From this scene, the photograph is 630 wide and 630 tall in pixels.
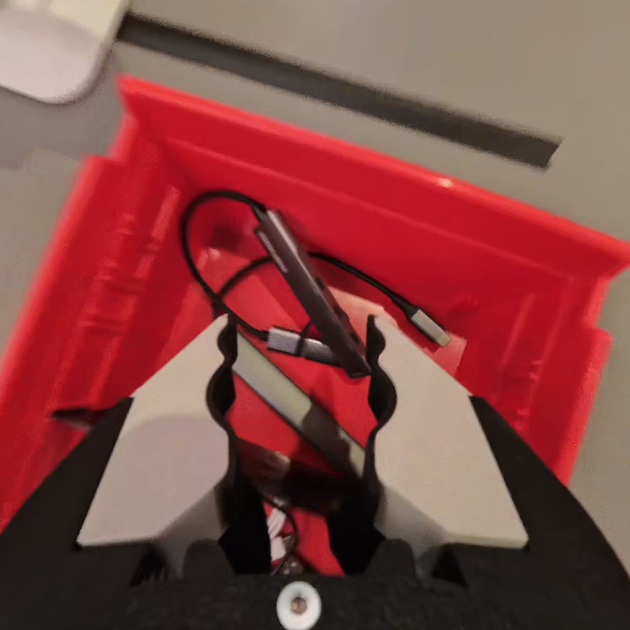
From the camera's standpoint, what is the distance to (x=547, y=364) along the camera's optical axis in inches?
6.27

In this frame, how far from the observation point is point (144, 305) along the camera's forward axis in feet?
0.663

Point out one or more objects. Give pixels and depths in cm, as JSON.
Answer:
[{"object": "dark grey hub", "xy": [310, 291], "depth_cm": 20.3}, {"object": "flat grey bar", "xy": [294, 404], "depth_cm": 22.2}, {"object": "red bin", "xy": [426, 220], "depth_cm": 17.0}, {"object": "grey plug", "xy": [428, 328], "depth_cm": 22.5}]

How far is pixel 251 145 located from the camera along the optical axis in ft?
0.535

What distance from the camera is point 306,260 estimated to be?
20.1 cm

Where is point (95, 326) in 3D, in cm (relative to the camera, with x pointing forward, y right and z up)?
(17.0, -10.5, -0.7)

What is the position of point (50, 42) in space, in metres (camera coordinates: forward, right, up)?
(0.271, -0.185, 0.185)

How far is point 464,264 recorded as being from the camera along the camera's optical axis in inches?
7.43

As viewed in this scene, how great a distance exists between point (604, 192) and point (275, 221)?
0.738 ft

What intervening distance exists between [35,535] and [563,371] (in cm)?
17.4

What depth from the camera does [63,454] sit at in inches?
6.67

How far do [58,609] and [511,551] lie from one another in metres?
0.070

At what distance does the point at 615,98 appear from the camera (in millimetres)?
272

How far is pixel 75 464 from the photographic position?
0.070 m
